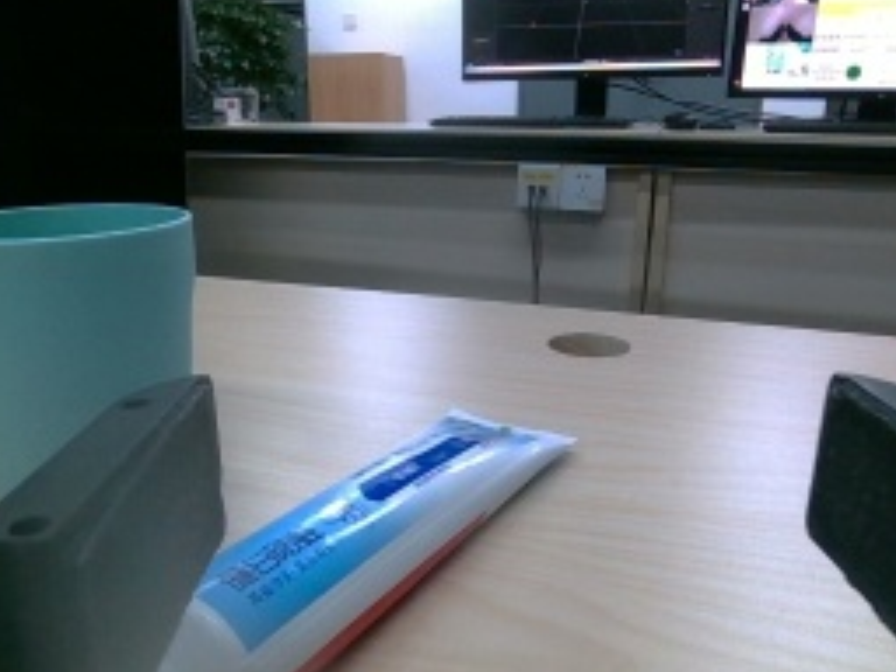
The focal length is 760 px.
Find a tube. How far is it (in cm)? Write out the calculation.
Location: (313, 575)
Endpoints: (280, 517), (374, 621)
Size in the image = sqrt((374 - 280)^2 + (621 - 517)^2) = 140 px
Real size: about 3.6 cm
Distance from the camera = focal length * real size / size in the image = 760 * 3.6 / 140 = 19.5 cm
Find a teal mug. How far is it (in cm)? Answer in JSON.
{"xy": [57, 285], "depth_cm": 22.0}
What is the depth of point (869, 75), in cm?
149.5
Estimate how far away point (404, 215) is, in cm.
159.4
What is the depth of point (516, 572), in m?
0.235
